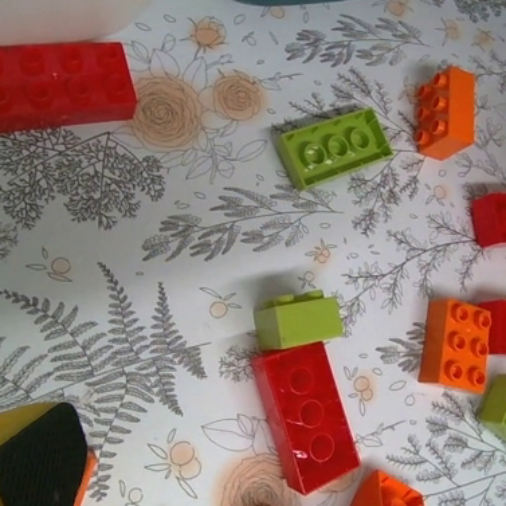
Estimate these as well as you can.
In the image, the sideways direction toward the small lime block located at <297, 317> for the gripper is left.
Sideways direction for the orange studded brick located at <455, 344> to reach alignment with the gripper, in image terms: left.
The answer for where the long red brick located at <309, 415> is vertically in the image relative to the small lime block located at <297, 317> is down.
In the photo, the long red brick located at <309, 415> appears, relative to the orange studded brick located at <455, 344>, more to the left.
